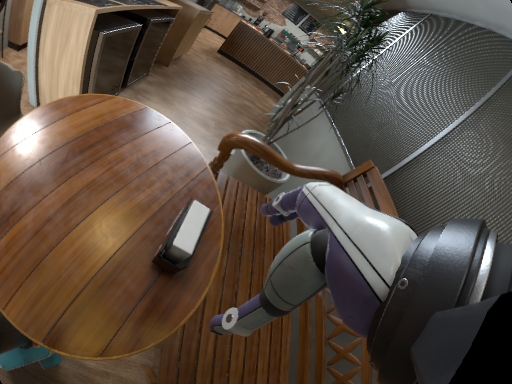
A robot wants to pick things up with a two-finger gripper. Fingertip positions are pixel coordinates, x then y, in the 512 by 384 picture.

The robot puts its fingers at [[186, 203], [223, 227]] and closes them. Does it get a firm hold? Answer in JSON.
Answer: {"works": false, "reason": "off_balance"}

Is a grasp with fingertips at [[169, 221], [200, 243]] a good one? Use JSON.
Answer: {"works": true}

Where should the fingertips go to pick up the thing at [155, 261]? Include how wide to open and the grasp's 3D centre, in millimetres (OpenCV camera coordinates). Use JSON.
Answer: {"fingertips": [[167, 222], [201, 244]], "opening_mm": 74, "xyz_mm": [-129, 76, 325]}

